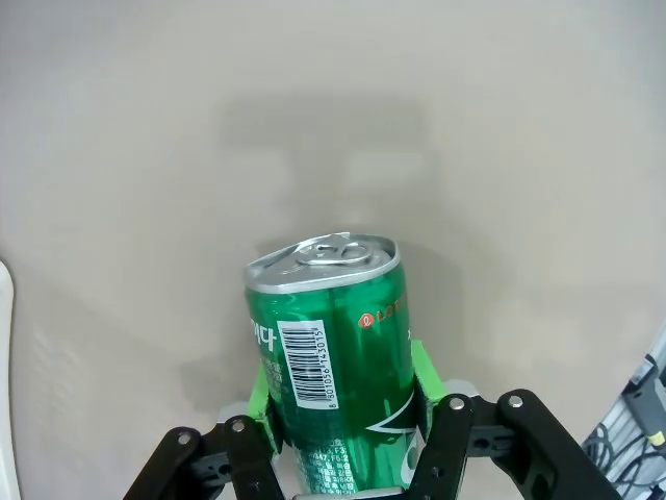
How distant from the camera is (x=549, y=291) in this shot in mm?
160

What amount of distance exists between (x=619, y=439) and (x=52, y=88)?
584 mm

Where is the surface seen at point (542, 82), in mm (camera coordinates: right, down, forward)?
(92, -76, 136)

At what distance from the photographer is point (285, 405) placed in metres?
0.109

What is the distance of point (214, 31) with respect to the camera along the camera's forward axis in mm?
128

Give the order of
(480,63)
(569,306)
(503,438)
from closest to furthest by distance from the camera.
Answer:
(503,438) → (480,63) → (569,306)

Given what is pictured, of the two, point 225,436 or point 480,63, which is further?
point 480,63

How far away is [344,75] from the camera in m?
0.135

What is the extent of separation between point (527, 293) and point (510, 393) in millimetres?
72

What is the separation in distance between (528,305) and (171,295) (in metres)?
0.163

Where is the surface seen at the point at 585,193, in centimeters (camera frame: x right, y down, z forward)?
(11.8, -3.0, 14.9)

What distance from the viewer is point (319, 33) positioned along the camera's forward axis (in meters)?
0.130

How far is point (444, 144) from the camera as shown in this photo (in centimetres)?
14.3

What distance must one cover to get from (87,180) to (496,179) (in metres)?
0.177

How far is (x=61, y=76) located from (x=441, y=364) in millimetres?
222

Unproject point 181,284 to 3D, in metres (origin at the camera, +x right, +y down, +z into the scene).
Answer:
(-0.065, 0.012, 0.153)

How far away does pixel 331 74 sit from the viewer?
0.442 ft

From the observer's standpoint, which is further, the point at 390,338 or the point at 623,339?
the point at 623,339

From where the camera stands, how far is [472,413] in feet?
0.317

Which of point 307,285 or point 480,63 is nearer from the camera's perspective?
point 307,285

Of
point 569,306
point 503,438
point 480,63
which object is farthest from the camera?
point 569,306

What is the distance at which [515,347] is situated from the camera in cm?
16.6

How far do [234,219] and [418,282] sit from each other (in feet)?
0.264
